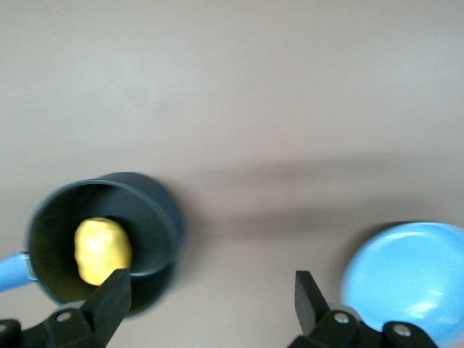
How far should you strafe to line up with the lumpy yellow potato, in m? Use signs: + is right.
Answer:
-0.153
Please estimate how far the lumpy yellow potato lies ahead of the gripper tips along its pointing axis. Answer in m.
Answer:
0.186
